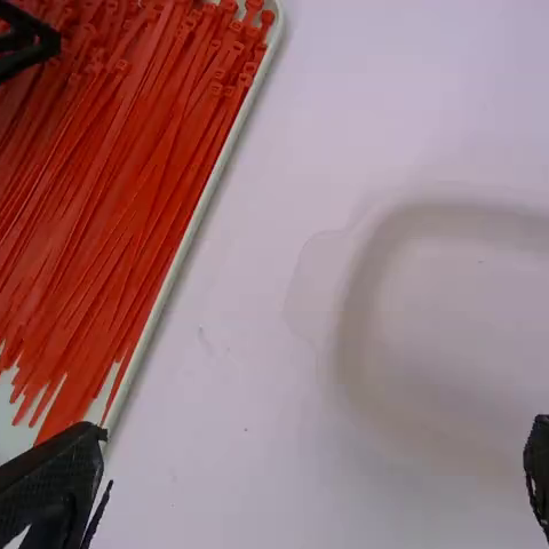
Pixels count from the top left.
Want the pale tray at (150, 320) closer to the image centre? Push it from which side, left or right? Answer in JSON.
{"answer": "left"}
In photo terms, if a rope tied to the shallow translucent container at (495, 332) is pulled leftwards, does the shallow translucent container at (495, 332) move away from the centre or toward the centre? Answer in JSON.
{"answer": "toward the centre"}
